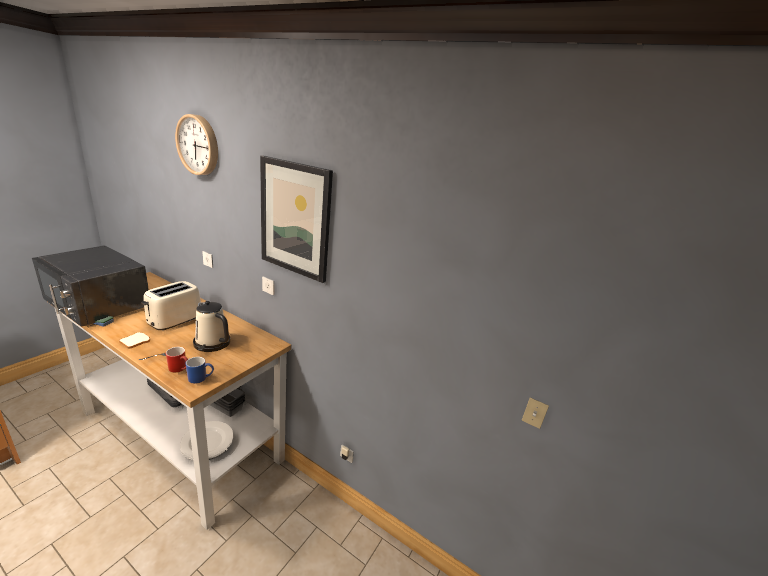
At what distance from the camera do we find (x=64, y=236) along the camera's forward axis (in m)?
2.720

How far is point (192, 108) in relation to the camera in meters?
1.899

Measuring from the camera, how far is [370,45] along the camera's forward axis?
4.287ft

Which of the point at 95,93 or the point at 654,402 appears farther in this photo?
the point at 95,93

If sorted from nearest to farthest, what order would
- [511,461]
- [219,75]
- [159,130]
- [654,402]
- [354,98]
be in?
[654,402] → [354,98] → [511,461] → [219,75] → [159,130]

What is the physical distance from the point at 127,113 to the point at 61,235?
1.173 meters

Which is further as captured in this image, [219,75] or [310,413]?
[310,413]

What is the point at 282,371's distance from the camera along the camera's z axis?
2067mm

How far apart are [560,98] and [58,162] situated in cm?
319.4

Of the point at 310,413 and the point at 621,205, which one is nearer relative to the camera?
the point at 621,205

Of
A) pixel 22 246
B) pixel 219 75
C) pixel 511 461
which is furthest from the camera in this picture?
pixel 22 246

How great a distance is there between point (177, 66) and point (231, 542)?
247.6 cm

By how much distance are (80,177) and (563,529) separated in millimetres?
3674

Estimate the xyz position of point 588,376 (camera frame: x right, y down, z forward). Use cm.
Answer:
(69.8, 30.2, 124.3)

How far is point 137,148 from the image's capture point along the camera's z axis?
7.455 ft

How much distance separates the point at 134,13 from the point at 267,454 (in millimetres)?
2597

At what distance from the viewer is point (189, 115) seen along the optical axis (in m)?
1.859

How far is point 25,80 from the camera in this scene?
90.55 inches

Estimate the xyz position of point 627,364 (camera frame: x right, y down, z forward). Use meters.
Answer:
(0.781, 0.245, 1.169)

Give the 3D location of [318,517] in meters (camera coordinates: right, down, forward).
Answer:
(-0.373, 1.307, 2.074)

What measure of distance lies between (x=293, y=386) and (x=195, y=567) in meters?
0.948

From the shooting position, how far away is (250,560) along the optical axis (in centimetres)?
183.5

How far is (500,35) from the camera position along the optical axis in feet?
3.546
